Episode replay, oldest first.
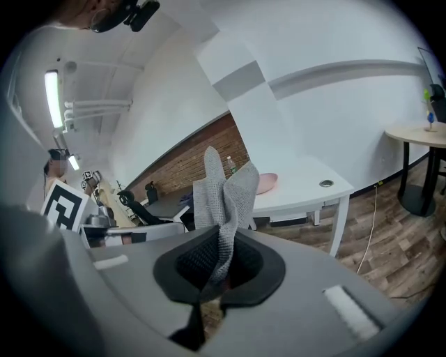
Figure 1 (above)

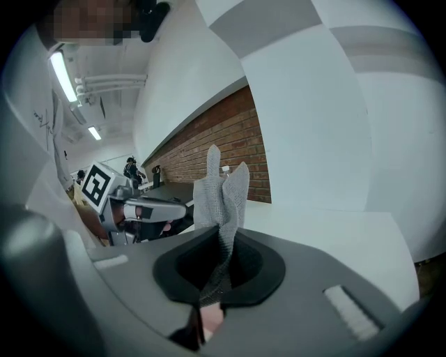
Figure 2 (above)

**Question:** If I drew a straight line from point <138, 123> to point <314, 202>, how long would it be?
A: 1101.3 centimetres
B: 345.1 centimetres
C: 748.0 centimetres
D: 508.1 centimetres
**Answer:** B

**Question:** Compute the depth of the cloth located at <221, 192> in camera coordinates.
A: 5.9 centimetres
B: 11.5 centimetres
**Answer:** B

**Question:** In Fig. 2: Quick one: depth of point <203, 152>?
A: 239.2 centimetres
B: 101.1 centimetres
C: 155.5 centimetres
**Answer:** B

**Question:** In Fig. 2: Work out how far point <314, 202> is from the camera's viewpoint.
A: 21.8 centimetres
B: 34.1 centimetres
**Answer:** B

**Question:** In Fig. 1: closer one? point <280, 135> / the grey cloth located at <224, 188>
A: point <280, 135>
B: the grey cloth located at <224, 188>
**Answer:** B

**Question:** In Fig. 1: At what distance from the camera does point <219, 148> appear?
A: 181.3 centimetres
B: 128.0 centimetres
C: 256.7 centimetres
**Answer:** B

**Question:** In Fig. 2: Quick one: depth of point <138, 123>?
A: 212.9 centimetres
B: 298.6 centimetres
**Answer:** A

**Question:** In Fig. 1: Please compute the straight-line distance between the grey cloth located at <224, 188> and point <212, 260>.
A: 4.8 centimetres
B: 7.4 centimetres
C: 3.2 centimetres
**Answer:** B

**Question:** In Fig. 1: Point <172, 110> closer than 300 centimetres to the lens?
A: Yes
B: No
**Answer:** A

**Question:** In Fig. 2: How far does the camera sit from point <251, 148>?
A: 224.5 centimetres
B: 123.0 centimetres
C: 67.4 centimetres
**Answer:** C

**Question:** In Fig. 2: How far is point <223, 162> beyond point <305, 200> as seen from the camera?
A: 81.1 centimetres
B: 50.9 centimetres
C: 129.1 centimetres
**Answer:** B

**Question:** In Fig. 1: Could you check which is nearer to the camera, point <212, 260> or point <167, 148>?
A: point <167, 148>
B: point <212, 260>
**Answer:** B

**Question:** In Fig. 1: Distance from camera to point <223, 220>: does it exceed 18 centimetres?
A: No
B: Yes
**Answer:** A

